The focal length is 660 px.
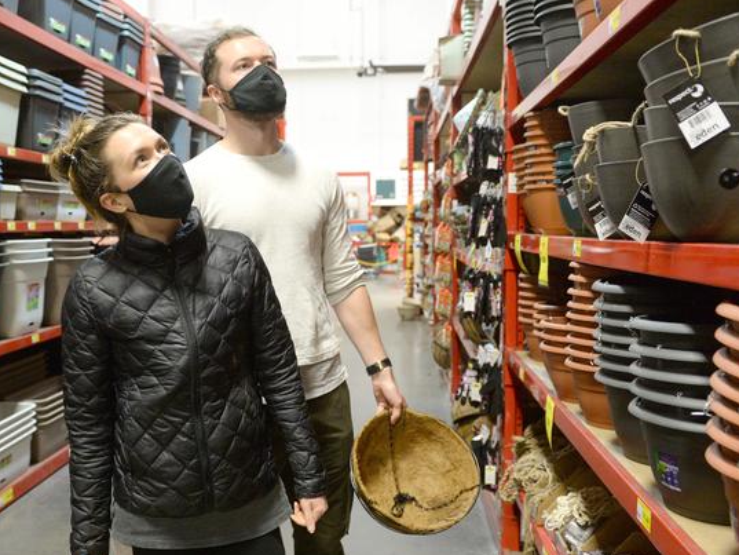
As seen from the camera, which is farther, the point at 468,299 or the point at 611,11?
the point at 468,299

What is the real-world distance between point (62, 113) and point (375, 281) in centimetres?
941

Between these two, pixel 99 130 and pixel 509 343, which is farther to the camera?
pixel 509 343

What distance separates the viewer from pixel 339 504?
1796mm

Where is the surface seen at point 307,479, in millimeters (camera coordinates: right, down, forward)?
(-138, 449, 1465)

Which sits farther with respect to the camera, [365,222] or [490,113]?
[365,222]

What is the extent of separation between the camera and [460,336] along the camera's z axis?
3.88 metres

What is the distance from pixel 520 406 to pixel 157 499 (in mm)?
1512

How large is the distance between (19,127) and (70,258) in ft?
2.42

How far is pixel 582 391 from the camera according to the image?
150 centimetres

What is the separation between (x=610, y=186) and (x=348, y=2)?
11869mm

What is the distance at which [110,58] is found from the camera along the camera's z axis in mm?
4068

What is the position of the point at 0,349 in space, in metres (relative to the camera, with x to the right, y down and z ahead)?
(-1.70, 0.33, 2.98)

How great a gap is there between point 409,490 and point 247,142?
45.1 inches

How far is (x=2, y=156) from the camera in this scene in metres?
3.02

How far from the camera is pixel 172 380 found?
1.30 m

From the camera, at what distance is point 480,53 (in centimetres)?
297

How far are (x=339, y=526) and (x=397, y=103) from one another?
1159 cm

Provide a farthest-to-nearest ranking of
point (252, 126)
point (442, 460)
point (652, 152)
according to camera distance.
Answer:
1. point (442, 460)
2. point (252, 126)
3. point (652, 152)

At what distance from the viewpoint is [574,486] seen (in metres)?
1.86

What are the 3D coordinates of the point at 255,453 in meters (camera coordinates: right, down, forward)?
(-0.24, 0.37, 1.38)

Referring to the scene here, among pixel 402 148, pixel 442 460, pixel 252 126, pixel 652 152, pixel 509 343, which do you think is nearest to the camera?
pixel 652 152

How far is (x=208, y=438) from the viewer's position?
1318 mm
